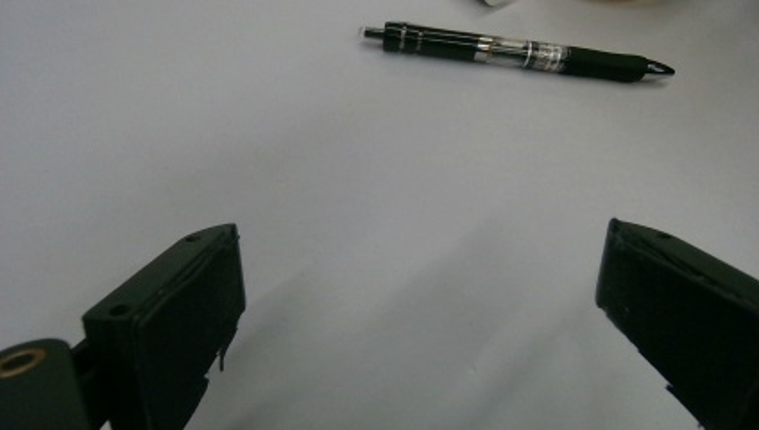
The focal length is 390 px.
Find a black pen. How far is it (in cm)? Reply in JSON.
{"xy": [520, 54], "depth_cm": 18.1}
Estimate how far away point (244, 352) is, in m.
0.111
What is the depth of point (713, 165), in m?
0.164
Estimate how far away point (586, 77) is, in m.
0.187
